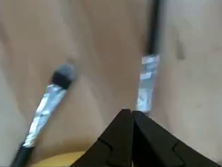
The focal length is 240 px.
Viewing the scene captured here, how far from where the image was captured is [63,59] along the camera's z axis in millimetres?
124

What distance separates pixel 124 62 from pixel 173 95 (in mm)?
31

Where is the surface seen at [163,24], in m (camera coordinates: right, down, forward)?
(0.026, -0.028, 0.115)

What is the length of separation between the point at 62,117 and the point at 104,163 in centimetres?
7.9

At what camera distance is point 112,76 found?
4.93 inches

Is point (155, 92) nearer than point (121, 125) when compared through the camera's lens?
No

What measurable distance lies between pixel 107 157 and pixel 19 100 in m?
0.088

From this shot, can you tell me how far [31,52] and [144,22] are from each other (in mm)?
60

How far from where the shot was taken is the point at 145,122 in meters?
0.090

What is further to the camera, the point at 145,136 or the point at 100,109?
the point at 100,109

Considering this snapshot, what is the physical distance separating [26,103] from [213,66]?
0.103 m

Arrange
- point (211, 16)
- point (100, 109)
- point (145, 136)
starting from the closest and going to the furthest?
point (145, 136) → point (211, 16) → point (100, 109)

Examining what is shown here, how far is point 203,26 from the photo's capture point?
0.372 feet

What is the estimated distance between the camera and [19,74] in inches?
5.09

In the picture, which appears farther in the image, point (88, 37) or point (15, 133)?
point (15, 133)

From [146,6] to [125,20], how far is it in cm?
1.2

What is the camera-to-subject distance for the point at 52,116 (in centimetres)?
13.6

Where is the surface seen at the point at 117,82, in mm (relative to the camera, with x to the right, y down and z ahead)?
(3, -1, 126)

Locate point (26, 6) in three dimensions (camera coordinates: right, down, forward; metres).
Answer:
(-0.042, -0.038, 0.117)

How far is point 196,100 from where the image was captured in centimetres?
12.6

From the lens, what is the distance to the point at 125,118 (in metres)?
0.094

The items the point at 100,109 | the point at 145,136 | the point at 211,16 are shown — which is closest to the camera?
the point at 145,136

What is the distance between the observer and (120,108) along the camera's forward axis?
131 millimetres
